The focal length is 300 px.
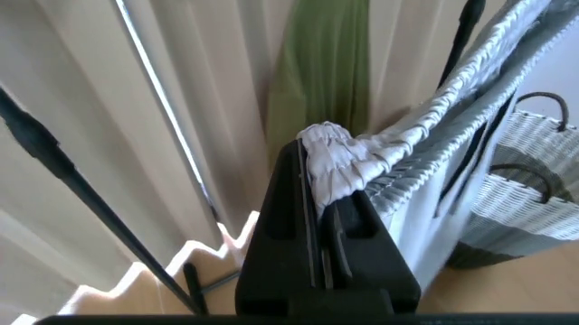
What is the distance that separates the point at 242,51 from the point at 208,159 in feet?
0.96

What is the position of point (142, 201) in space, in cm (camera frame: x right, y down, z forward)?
(-39.4, 11.0, 80.7)

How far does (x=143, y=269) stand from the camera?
3.426 feet

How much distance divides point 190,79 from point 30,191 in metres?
0.42

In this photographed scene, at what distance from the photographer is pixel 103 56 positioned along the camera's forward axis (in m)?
0.52

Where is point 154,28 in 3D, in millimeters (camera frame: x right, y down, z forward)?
(-225, -227, 501)

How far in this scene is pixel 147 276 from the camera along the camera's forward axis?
1.03 m

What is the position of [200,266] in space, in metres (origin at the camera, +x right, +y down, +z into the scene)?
(-0.306, 0.376, 1.050)

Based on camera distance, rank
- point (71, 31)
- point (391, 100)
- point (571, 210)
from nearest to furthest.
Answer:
point (71, 31) < point (571, 210) < point (391, 100)

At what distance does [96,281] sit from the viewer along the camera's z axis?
0.93 metres

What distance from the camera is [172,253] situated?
1.02 meters

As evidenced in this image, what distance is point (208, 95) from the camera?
66.1cm

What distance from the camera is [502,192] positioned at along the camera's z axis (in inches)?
28.52

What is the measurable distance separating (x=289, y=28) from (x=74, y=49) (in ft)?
1.34

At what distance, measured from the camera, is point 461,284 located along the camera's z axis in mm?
908

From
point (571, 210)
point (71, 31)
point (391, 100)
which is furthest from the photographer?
point (391, 100)

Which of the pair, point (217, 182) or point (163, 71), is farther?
point (217, 182)

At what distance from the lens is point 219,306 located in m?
0.96

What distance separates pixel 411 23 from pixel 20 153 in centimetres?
96.6

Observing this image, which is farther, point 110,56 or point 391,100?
point 391,100

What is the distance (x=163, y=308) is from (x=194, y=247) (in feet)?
0.71

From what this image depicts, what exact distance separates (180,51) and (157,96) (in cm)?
10.3

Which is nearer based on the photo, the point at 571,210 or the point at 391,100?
the point at 571,210
